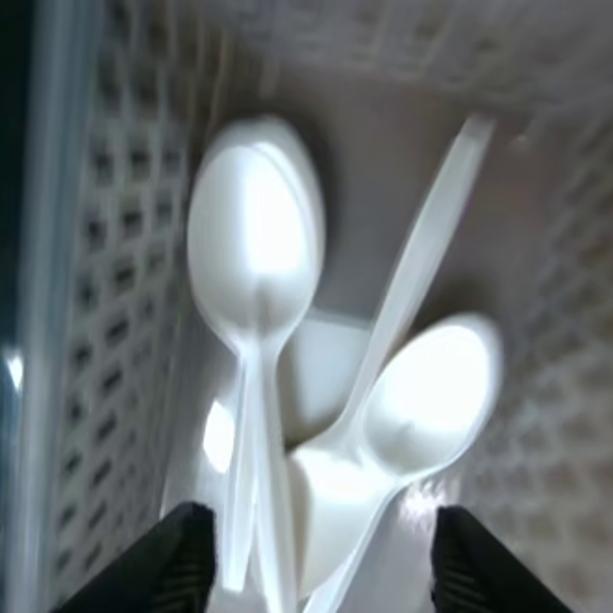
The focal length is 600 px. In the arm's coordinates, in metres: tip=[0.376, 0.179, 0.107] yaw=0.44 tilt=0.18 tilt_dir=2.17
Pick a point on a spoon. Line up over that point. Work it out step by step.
Spoon: pixel (258, 234)
Where the gripper would land: (331, 350)
Error right in the image ≈ -0.022 m
Error up in the image ≈ 0.040 m
Image right, in the arm's axes = (cos(yaw), sin(yaw)) = (cos(0.44), sin(0.44)) = (0.905, 0.426)
Image up, in the arm's axes = (-sin(yaw), cos(yaw)) = (-0.426, 0.905)
Move = error right × image right + error up × image up = -0.022 × (0.905, 0.426) + 0.040 × (-0.426, 0.905) = (-0.037, 0.027) m
Goal = tip + move = (0.376, 0.179) + (-0.037, 0.027) = (0.339, 0.206) m
Length of the move = √((-0.037)² + 0.027²) = 0.046 m
Already lined up (within 0.02 m)? 0.046 ≥ 0.02, so no
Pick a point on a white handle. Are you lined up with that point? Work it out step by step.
White handle: pixel (439, 215)
Where the gripper would land: (331, 350)
Error right in the image ≈ 0.033 m
Error up in the image ≈ 0.045 m
Image right, in the arm's axes = (cos(yaw), sin(yaw)) = (cos(0.44), sin(0.44)) = (0.905, 0.426)
Image up, in the arm's axes = (-sin(yaw), cos(yaw)) = (-0.426, 0.905)
Move = error right × image right + error up × image up = 0.033 × (0.905, 0.426) + 0.045 × (-0.426, 0.905) = (0.011, 0.055) m
Goal = tip + move = (0.376, 0.179) + (0.011, 0.055) = (0.387, 0.234) m
Length of the move = √(0.011² + 0.055²) = 0.056 m
Lined up (within 0.02 m)? 0.056 ≥ 0.02, so no
